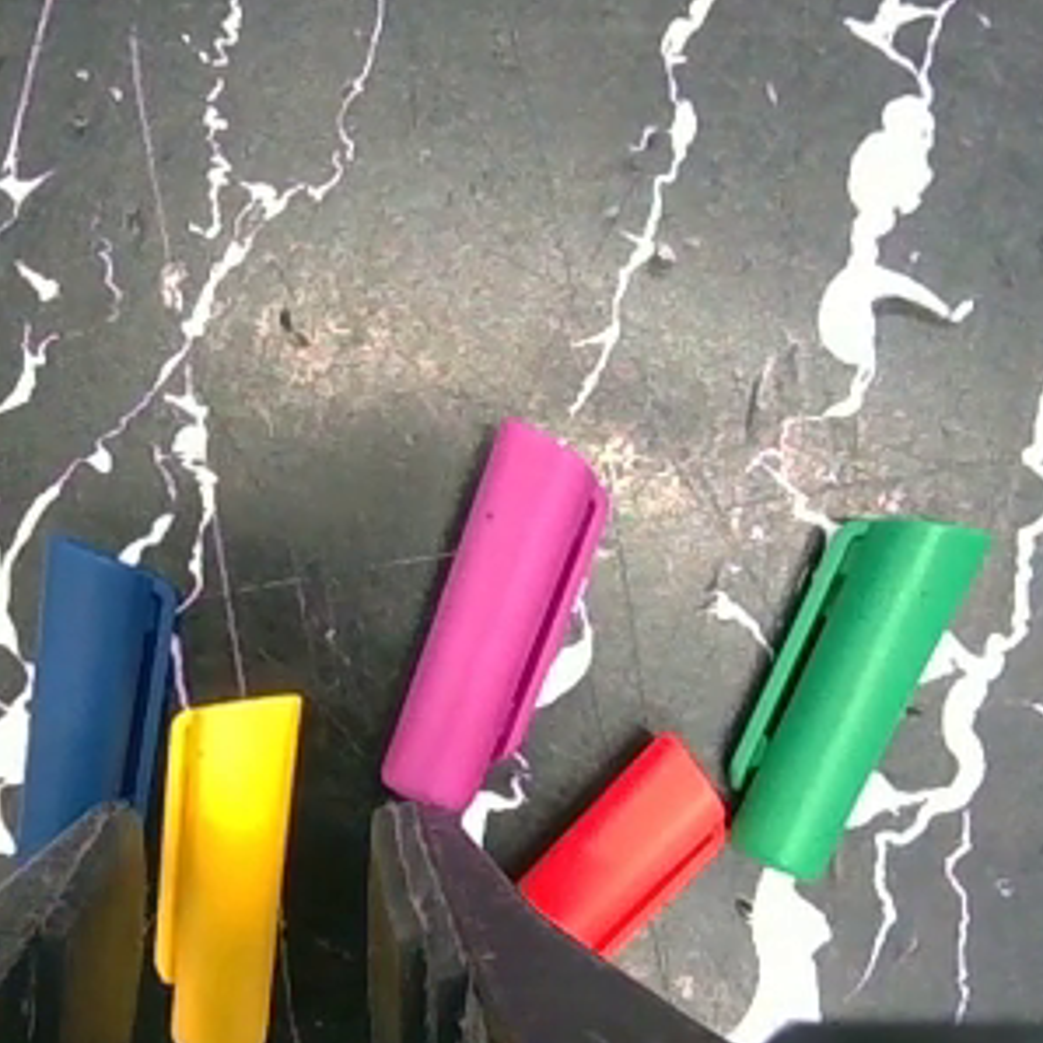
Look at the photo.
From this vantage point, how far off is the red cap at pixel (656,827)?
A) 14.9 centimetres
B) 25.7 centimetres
A
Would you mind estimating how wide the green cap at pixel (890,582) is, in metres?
0.014 metres
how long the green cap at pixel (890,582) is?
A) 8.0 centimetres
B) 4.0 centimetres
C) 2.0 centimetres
B
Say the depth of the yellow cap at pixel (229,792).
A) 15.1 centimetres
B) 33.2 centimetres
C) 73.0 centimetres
A
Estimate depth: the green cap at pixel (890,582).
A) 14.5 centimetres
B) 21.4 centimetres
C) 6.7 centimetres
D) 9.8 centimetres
A
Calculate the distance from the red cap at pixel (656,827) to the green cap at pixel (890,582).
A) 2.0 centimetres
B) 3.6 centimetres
B
